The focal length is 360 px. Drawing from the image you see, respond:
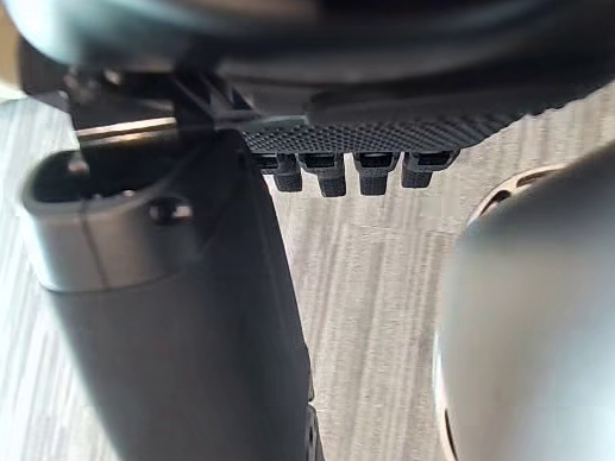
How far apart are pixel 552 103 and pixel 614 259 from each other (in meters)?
0.04

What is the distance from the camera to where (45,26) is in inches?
1.67

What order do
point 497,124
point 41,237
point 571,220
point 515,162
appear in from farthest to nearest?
point 515,162
point 571,220
point 497,124
point 41,237

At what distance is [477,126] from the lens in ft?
0.22

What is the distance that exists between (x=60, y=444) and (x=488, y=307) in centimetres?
149.8

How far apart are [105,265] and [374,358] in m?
0.70

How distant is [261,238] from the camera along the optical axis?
5.4 centimetres

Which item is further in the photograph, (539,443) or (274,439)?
(539,443)

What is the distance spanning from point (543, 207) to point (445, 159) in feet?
0.12

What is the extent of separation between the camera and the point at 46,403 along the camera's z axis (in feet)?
4.09

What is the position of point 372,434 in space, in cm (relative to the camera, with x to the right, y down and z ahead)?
(12.3, 38.1, 65.4)

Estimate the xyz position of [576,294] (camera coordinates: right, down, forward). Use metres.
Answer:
(0.064, 0.015, 0.080)

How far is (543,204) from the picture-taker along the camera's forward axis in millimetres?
99

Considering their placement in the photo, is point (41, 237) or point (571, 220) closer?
point (41, 237)

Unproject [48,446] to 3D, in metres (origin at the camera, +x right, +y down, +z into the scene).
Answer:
(-0.836, 0.699, 1.199)

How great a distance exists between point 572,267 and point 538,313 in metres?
0.01

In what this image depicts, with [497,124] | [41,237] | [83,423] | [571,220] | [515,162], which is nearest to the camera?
[41,237]

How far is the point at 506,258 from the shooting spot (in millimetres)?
100

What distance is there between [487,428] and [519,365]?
0.02m

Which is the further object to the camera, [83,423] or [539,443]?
[83,423]

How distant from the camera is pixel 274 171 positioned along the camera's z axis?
10.8 centimetres

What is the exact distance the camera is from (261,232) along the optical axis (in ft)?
0.18

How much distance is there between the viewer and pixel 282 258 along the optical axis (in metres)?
0.06
